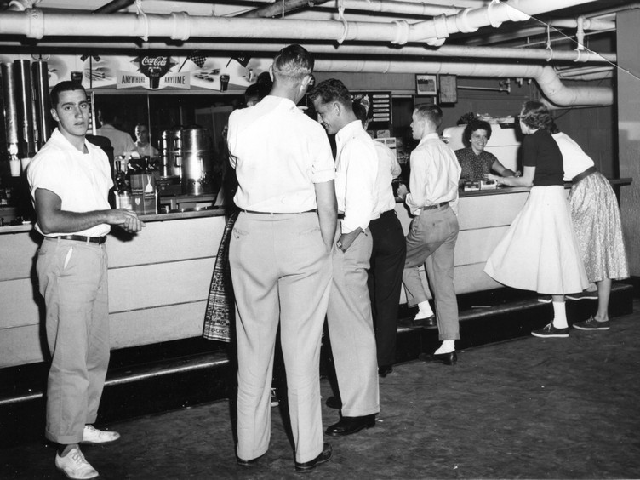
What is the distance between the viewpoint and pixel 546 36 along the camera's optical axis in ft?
28.8

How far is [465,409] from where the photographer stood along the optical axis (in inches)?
151

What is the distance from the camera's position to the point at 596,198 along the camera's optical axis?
561 centimetres

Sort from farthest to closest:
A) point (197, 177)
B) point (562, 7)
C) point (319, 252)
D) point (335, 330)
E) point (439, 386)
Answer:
point (197, 177) → point (562, 7) → point (439, 386) → point (335, 330) → point (319, 252)

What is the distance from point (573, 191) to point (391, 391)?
2680mm

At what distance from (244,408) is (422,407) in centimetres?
135

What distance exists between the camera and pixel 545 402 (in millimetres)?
3912

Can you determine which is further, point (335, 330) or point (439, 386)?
point (439, 386)

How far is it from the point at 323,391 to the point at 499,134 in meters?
7.30

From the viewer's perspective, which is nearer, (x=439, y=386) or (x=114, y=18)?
(x=439, y=386)

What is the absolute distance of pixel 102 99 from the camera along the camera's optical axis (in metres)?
8.27

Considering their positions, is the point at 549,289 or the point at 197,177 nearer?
the point at 549,289

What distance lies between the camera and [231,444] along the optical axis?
11.3 ft

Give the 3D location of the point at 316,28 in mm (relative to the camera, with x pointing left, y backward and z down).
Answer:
(34, -5969, -1879)

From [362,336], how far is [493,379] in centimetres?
137

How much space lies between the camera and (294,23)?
19.2 ft

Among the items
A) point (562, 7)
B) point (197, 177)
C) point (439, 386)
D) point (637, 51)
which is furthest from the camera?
point (197, 177)

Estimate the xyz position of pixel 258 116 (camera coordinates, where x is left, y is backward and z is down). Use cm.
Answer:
(26, -286, -53)

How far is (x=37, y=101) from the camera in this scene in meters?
5.32

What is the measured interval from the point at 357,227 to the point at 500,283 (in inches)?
113

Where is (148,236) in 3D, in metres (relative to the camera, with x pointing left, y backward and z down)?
(1.10, -4.31, -0.02)

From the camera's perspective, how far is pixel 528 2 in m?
5.15

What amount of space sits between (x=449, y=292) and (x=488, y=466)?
1732mm
